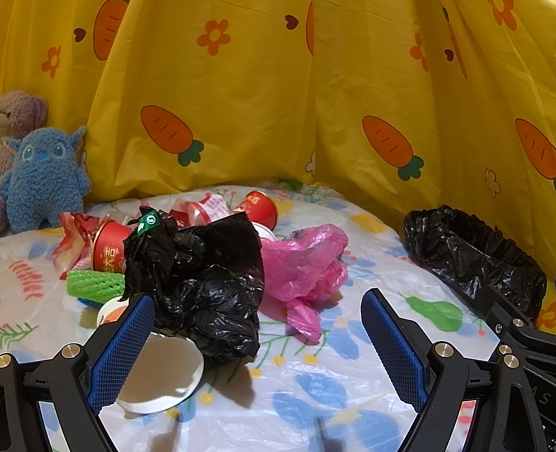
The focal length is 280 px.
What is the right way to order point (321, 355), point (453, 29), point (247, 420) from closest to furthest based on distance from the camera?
point (247, 420) < point (321, 355) < point (453, 29)

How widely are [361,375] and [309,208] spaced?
1.214ft

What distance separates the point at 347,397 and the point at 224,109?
52.7 centimetres

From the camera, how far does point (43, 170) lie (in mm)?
349

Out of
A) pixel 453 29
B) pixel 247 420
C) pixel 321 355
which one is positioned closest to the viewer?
pixel 247 420

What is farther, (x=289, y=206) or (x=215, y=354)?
(x=289, y=206)

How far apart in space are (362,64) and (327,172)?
27.3 cm

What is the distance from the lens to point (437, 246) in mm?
389

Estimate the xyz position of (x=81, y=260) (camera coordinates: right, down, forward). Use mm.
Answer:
(-247, 46, 279)

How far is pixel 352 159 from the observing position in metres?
0.61

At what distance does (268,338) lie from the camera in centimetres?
24.9

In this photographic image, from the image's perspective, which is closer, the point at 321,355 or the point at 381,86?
the point at 321,355

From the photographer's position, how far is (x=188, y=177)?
58.2 centimetres

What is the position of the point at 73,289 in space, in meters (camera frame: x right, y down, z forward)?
(-0.183, 0.058, 0.191)

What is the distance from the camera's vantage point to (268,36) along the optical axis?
0.43m

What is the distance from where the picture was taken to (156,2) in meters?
0.38

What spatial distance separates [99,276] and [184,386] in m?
0.12

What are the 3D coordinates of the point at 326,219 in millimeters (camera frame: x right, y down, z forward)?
(90, -12, 505)

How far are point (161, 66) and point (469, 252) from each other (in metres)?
0.67

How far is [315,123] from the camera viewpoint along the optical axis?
57.3 centimetres

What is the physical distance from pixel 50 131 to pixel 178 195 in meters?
0.31

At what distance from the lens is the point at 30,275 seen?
256 mm

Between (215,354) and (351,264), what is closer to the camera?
(215,354)
